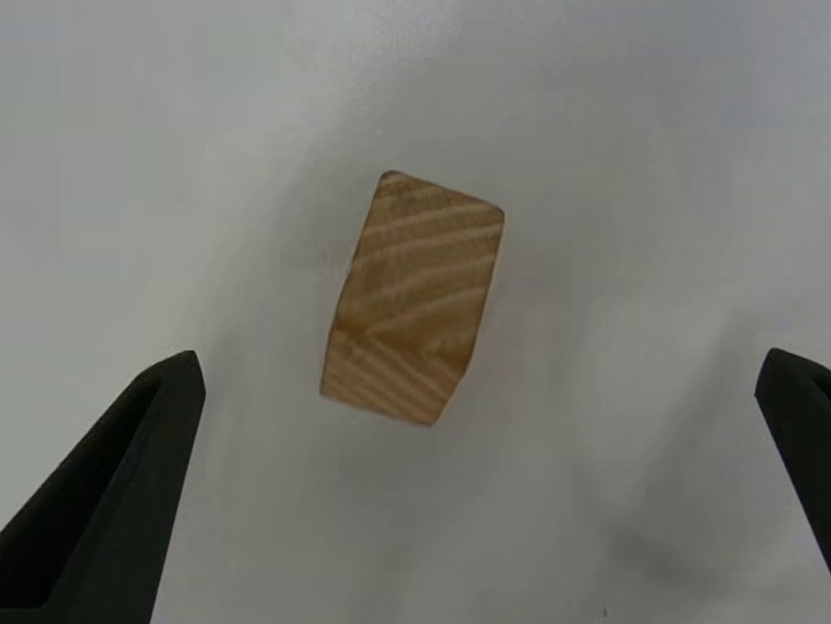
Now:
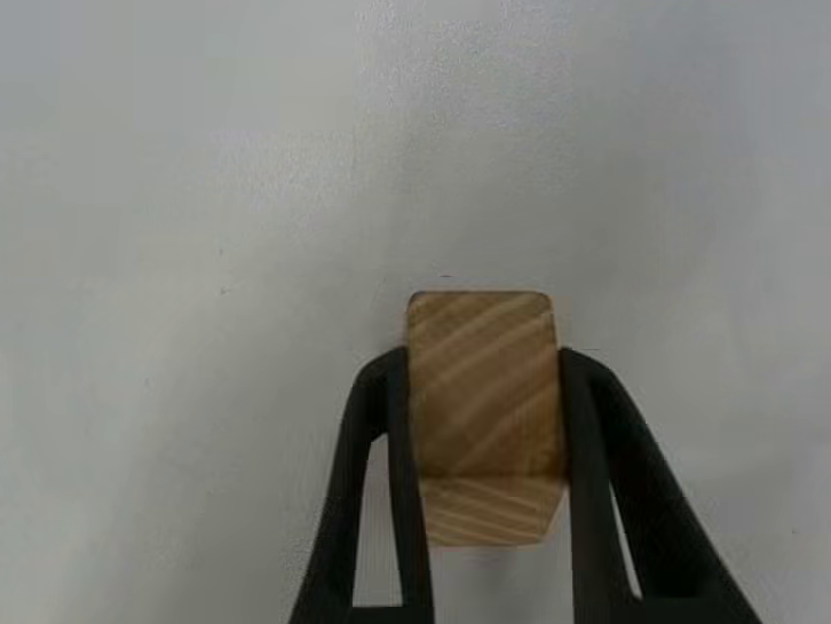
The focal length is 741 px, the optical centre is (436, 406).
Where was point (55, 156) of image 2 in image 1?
[30, 63]
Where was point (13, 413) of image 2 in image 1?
[5, 307]
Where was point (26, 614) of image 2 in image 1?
[28, 489]
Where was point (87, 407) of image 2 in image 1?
[72, 300]
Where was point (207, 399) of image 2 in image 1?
[180, 293]
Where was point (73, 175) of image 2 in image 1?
[48, 82]
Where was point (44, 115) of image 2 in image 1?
[17, 23]
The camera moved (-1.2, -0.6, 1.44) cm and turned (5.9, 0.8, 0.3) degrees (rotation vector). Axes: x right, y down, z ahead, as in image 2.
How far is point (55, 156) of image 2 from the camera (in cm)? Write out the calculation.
Match in image 1: (30, 63)
Lens distortion: small
With the camera's turn undone = (30, 63) rotated by (-5.9, -0.8, -0.3) degrees = (32, 152)
Parallax in x = 32 - 55 = -23 px
Pixels from centre = 32 - 436 = -404 px
Depth = (focal length * move right - pixels from centre * move ahead) / parallax = (741 * (-1.2) - (-404) * 1.44) / (-23) = (-889.2 - (-581.76)) / (-23) = -307.44 / (-23) = 13.4 cm
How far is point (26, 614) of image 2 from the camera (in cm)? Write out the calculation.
Match in image 1: (28, 489)
Lens distortion: small
With the camera's turn undone = (28, 489) rotated by (-5.9, -0.8, -0.3) degrees = (8, 571)
Parallax in y = 571 - 614 = -43 px
Pixels from centre = 571 - 406 = 165 px
Depth = (focal length * move down - pixels from centre * move ahead) / parallax = (741 * (-0.6) - 165 * 1.44) / (-43) = (-444.6 - 237.6) / (-43) = -682.2 / (-43) = 15.9 cm
